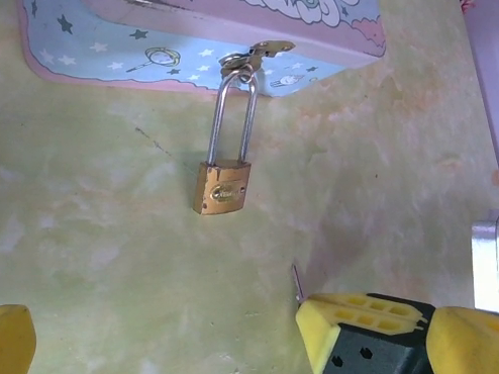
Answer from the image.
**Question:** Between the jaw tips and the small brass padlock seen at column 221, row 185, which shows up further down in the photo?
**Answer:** The jaw tips.

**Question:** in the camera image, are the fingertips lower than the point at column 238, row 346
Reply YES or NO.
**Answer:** NO.

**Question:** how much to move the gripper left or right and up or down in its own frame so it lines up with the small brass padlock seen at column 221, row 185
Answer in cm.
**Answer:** Left: 0.5 centimetres, down: 2.8 centimetres.

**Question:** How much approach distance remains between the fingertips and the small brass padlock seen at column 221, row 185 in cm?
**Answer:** Approximately 10.4 centimetres.

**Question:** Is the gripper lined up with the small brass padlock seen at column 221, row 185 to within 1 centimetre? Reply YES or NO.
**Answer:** NO

